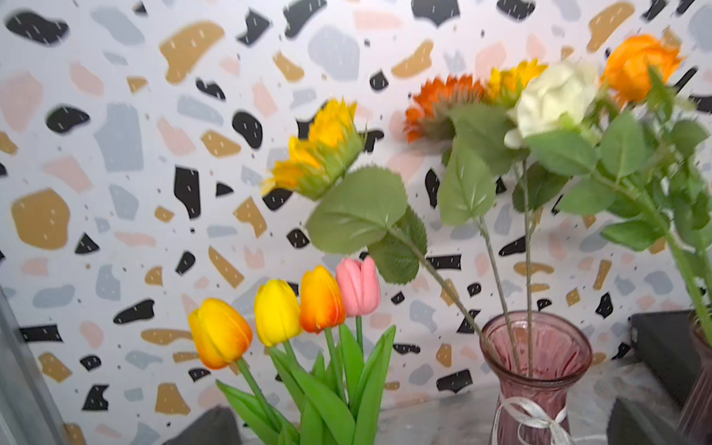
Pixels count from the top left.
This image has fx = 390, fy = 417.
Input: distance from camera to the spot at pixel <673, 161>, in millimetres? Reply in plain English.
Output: In camera coordinates, the spot at pixel <673, 161> has a depth of 309 millimetres.
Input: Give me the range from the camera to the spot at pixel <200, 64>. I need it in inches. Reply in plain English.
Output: The distance from the camera to the spot at pixel <200, 64> is 16.6 inches.
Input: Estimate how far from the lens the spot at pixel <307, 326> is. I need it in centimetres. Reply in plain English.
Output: The spot at pixel <307, 326> lies at roughly 29.2 centimetres from the camera.
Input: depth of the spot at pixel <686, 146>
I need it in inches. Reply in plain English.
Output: The spot at pixel <686, 146> sits 11.7 inches from the camera.
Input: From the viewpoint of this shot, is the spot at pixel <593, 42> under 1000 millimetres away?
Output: yes
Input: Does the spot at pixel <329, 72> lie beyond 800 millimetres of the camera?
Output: no
